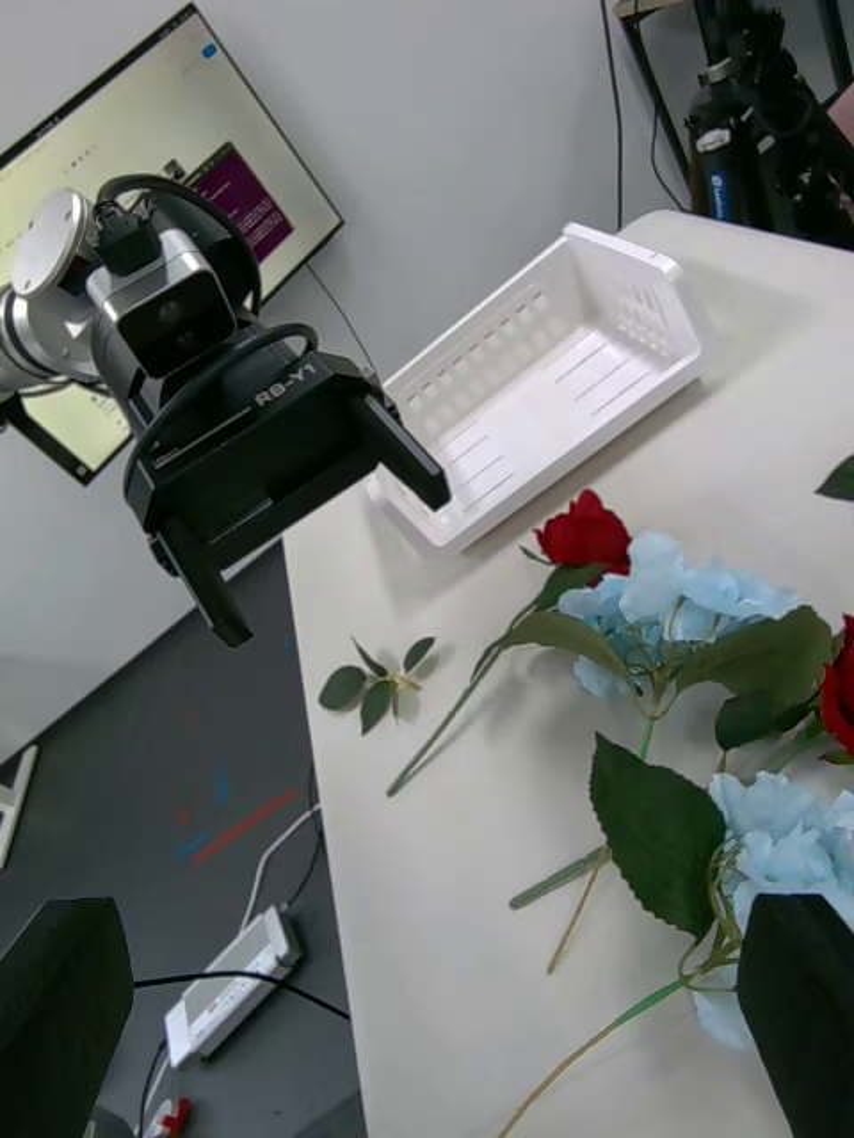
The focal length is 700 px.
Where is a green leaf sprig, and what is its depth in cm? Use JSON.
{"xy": [374, 694], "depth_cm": 70.9}
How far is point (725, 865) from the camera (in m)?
0.354
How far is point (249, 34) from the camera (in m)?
1.891
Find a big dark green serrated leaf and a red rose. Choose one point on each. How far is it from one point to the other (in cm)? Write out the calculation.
Big dark green serrated leaf: at (547, 630), depth ≈ 50.1 cm
Red rose: at (586, 530), depth ≈ 60.1 cm
Difference in the image plane ≈ 9.3 cm
Depth difference = 60.1 - 50.1 = 10.0 cm
Straight-line distance = sqrt(difference in the image plane^2 + depth difference^2) = sqrt(9.3^2 + 10.0^2) = 13.7 cm
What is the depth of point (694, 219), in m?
0.926
